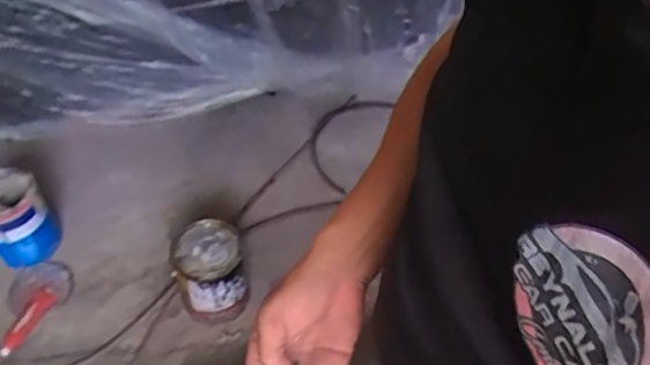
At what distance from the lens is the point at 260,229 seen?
5.400 ft

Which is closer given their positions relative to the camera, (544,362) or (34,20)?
(544,362)

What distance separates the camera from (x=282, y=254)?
64.63 inches

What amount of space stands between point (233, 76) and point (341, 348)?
946 mm

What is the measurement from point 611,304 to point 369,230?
12.46 inches

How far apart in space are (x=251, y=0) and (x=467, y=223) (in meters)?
0.932

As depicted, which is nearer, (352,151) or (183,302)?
(183,302)

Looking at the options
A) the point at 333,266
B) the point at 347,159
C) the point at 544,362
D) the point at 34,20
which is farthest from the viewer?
the point at 347,159

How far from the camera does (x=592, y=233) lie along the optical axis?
0.252 meters

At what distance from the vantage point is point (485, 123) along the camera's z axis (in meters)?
0.380

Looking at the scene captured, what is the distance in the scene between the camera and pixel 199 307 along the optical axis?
142.3 centimetres

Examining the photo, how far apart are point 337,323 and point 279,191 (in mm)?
1184

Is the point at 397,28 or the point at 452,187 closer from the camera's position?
the point at 452,187

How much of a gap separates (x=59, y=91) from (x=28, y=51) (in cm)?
10.2

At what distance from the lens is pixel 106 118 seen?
4.365ft

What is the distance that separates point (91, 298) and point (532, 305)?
1.404 metres

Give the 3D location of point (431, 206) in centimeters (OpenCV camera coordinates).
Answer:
(6.1, 1.4, 37.8)

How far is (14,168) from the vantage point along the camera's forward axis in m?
1.449

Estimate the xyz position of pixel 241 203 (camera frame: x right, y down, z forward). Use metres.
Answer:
(-0.211, 0.054, 1.671)

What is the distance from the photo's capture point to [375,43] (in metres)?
1.331

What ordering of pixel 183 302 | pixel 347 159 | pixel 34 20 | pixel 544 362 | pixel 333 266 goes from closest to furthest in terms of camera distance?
pixel 544 362, pixel 333 266, pixel 34 20, pixel 183 302, pixel 347 159

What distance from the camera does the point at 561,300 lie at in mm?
270

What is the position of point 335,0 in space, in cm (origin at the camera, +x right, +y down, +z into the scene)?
(2.0, -33.0, 120.1)
